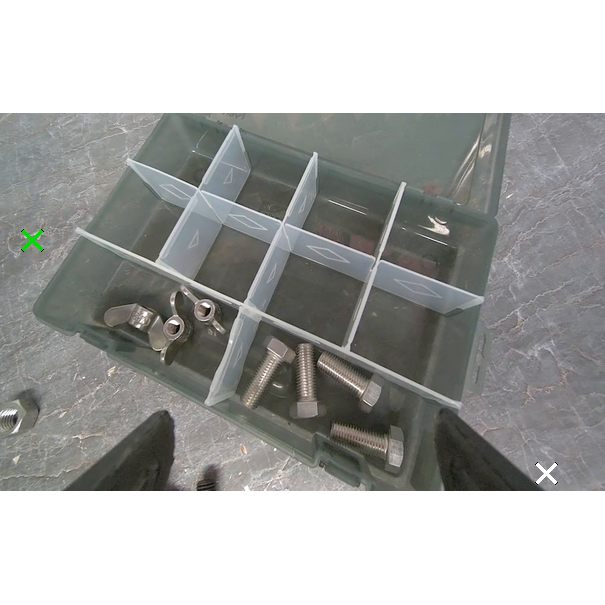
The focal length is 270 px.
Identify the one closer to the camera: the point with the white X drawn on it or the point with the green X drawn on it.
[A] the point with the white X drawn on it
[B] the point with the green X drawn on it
[A] the point with the white X drawn on it
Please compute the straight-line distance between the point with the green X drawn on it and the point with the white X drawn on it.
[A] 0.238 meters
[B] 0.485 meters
[B] 0.485 meters
